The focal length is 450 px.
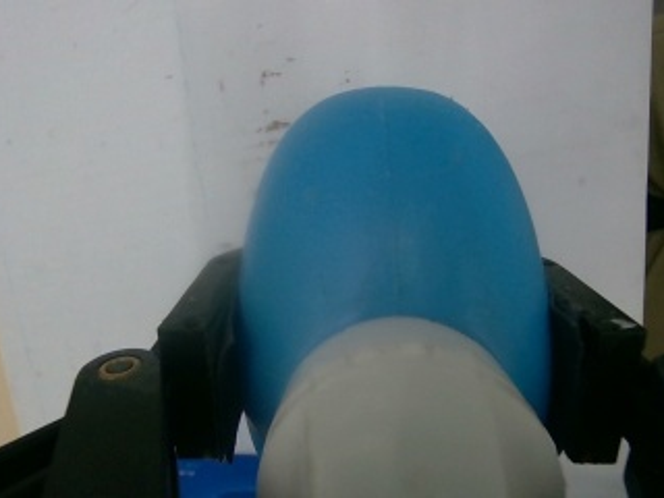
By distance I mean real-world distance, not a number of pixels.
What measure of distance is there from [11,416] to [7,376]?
0.050 m

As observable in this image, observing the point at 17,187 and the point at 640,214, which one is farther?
the point at 17,187

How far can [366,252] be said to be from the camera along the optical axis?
3.02 inches

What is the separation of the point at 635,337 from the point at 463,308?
2.7 cm

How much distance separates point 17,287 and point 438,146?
403 mm

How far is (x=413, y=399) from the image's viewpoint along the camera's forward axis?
0.186ft

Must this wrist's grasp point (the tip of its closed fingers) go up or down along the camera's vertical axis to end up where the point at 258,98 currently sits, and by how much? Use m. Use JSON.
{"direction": "up", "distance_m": 0.112}

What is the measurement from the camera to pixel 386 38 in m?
0.294

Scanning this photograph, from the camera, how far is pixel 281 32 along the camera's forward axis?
0.993 ft

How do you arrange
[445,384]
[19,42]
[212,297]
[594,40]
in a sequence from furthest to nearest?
[19,42], [594,40], [212,297], [445,384]

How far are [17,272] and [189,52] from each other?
229 mm

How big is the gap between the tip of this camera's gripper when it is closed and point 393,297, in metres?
0.040

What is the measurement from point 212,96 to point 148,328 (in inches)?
7.37

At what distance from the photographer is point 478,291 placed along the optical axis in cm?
7.7

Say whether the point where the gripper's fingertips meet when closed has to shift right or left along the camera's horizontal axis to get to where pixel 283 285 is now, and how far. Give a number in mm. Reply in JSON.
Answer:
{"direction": "left", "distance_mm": 19}

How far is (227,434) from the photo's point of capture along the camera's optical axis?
0.081 m

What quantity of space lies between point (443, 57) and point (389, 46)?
0.036 m

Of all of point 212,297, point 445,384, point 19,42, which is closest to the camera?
point 445,384

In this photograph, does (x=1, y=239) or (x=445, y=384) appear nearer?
(x=445, y=384)

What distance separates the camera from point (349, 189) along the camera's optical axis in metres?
0.081

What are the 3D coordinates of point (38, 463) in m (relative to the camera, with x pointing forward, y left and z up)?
(0.068, 0.044, -0.032)

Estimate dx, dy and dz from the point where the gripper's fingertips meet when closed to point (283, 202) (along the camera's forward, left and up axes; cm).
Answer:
(-2.7, 2.0, 1.6)

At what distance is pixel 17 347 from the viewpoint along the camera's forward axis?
382 mm

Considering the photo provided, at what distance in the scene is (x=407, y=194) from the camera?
0.080 m

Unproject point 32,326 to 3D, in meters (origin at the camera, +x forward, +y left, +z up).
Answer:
(0.376, 0.251, -0.065)

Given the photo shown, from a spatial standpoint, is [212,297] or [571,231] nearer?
[212,297]

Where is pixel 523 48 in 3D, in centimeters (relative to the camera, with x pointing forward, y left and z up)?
(28.3, -12.2, 12.7)
